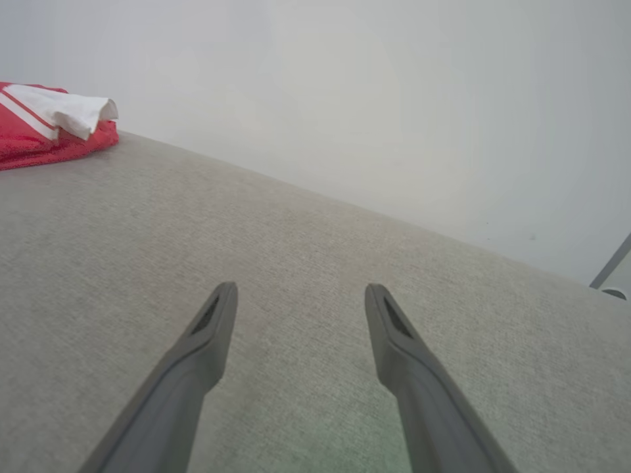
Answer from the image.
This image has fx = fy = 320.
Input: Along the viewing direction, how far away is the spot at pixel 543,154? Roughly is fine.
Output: About 403 millimeters
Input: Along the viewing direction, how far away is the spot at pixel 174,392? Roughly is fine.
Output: About 66 millimeters
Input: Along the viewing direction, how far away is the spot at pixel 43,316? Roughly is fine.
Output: About 160 millimeters
